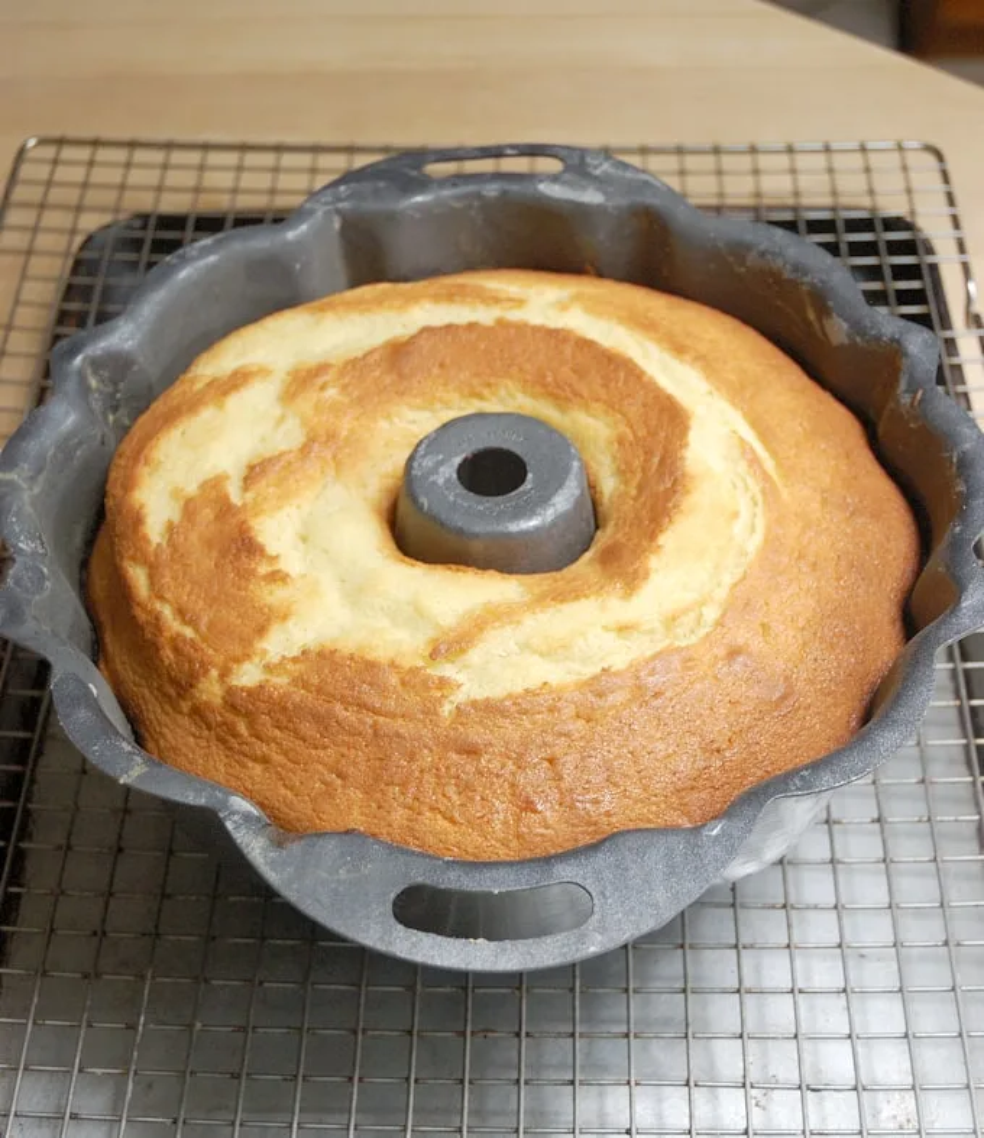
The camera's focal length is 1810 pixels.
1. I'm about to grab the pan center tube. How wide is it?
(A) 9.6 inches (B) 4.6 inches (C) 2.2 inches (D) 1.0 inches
C
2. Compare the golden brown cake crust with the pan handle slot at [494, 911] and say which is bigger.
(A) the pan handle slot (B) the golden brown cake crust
B
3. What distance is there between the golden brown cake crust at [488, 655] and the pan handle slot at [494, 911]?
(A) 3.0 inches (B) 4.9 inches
A
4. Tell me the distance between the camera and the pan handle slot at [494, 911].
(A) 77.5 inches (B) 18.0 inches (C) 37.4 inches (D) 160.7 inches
B
